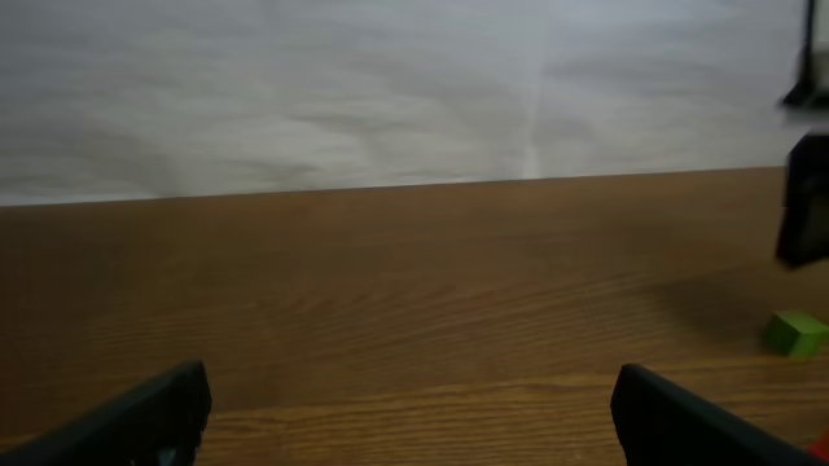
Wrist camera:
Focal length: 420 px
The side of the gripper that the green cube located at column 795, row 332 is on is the right.
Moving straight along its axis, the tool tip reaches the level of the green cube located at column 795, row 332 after 20.9 centimeters.
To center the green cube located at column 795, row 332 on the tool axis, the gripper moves 29.6 centimeters right and 14.2 centimeters down.
